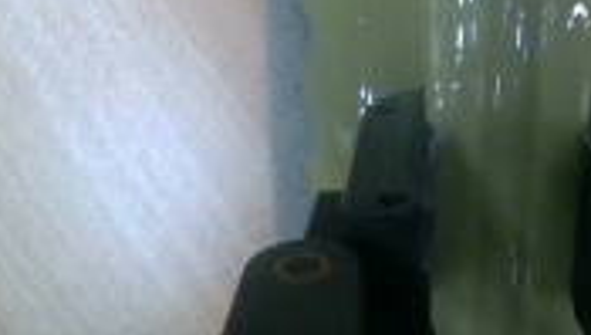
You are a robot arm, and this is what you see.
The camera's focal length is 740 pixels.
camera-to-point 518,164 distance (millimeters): 88
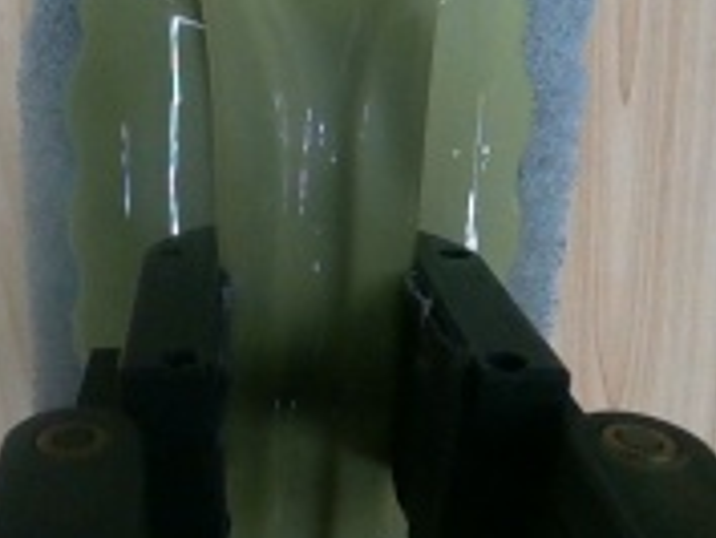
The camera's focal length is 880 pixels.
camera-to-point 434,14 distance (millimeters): 91
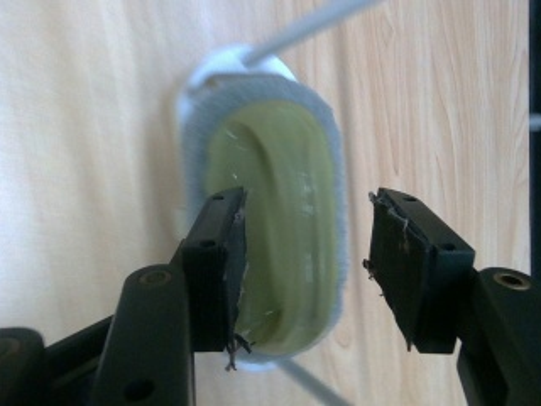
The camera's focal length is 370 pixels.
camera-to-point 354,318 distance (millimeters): 265
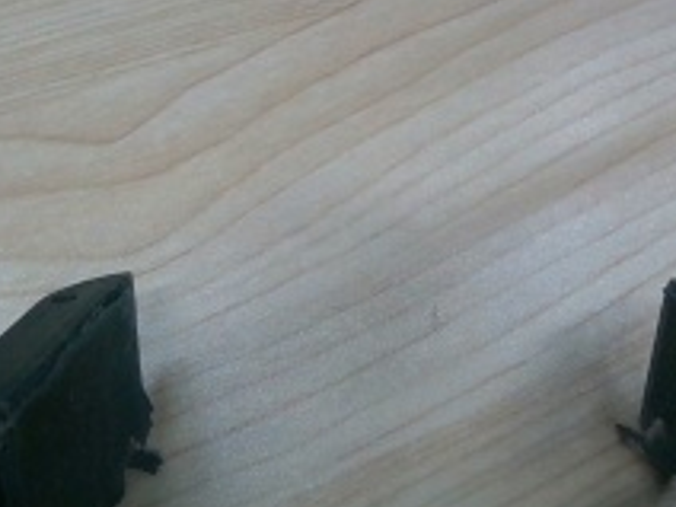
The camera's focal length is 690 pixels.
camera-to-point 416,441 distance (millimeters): 109
